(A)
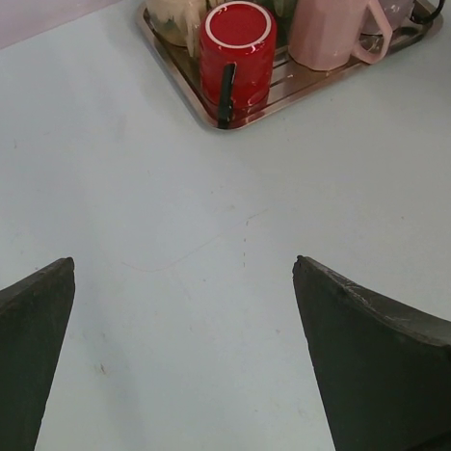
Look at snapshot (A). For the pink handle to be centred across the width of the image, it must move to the left.
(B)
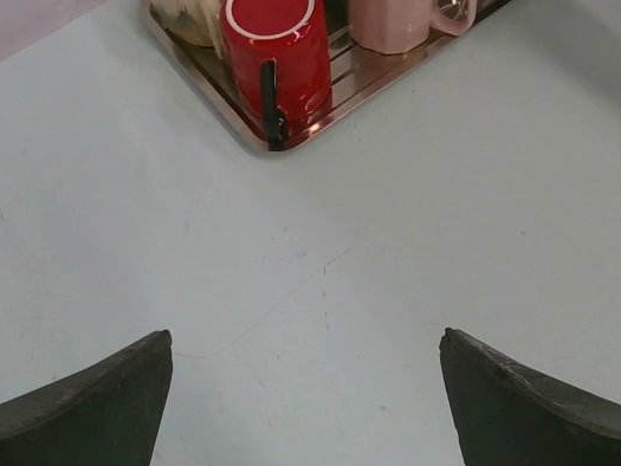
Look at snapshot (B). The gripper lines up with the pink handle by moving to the right.
